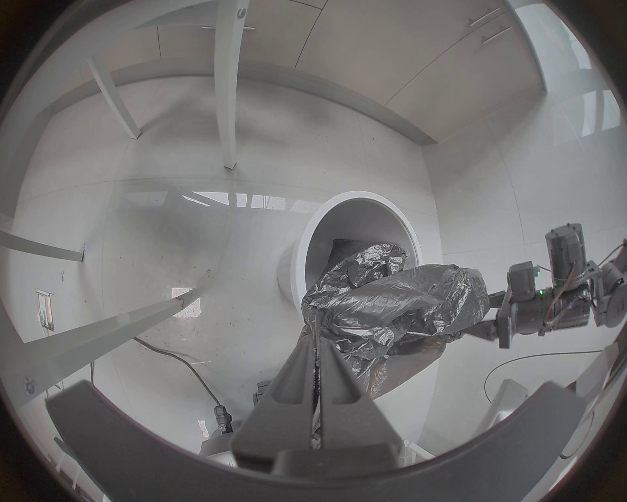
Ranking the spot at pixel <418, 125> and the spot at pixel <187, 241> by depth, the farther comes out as the spot at pixel <418, 125>.
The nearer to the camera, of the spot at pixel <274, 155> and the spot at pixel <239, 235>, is the spot at pixel <239, 235>.
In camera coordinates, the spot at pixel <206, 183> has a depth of 36.8cm.
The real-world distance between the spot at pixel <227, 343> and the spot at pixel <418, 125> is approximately 109.3cm.
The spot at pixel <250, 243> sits 39.7cm from the camera.
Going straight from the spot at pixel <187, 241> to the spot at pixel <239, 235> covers 12.6cm.
